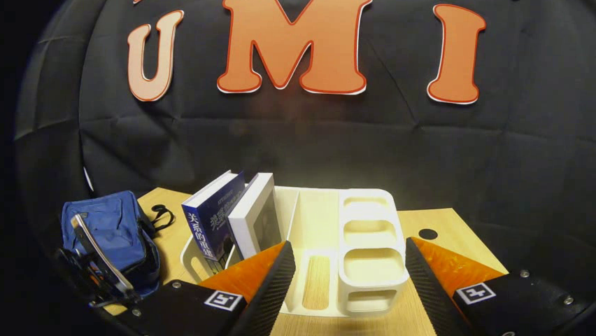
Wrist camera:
What's the camera depth reading for the white book at 252,217? Use cm. A rough figure will do.
29
Can you tell if the blue book at 210,217 is more than 66cm away from the camera?
no
The spot at 395,162 is how far from the camera? Use cm. A rough figure will do.
53
Which is the more distant of the spot at 399,187 and the bookshelf at 368,252?
spot at 399,187
Find the distance between the spot at 352,45 and the camera. Use cm. A rough figure will do.
40
How much farther than the spot at 454,48 is the spot at 190,143 from the camera? Use cm. A rough figure will do.
25
Under 21cm from the camera, the spot at 520,57?
no
